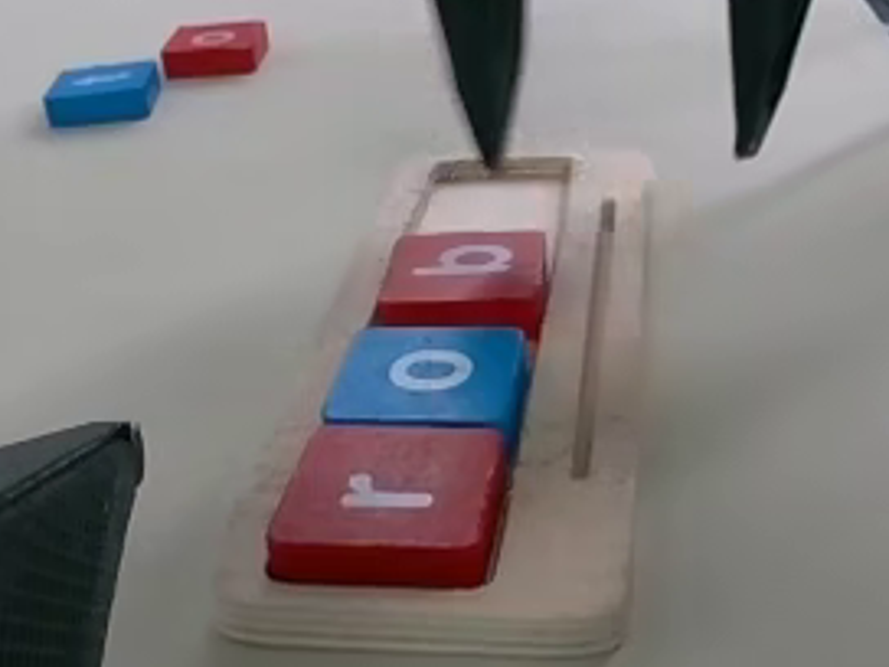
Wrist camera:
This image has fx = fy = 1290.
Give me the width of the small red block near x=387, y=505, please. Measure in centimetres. 3.2 centimetres
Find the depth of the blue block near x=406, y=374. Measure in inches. Close to 8.4 inches.
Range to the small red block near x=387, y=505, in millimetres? The small red block near x=387, y=505 sits about 182 millimetres away.
